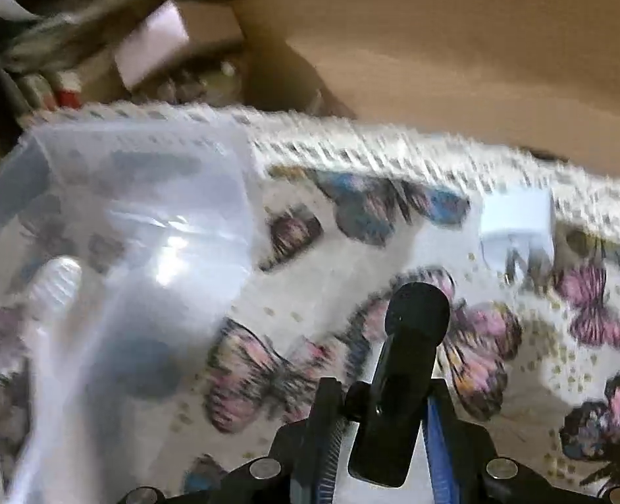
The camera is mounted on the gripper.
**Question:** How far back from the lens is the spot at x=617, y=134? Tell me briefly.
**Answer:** About 22.5 centimetres from the camera.

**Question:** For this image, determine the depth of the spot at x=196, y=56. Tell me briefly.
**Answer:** Maybe 27.0 centimetres.

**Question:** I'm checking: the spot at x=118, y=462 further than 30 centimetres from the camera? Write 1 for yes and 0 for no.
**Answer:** 0

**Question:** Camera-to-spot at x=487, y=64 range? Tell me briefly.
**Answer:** I'd say 24.3 centimetres.

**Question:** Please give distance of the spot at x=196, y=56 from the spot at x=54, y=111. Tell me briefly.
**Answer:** Best guess: 12.6 centimetres.

